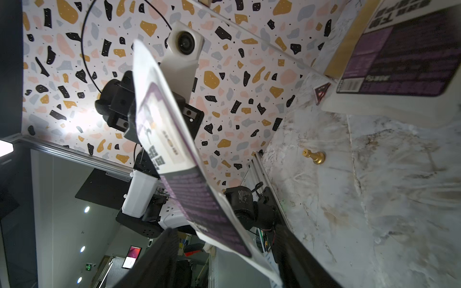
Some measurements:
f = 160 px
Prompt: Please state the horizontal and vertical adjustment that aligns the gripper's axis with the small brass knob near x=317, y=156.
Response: It's 8.1 inches to the right and 4.1 inches down in the gripper's frame.

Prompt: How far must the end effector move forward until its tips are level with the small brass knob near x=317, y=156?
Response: 10.2 inches in the pointing direction.

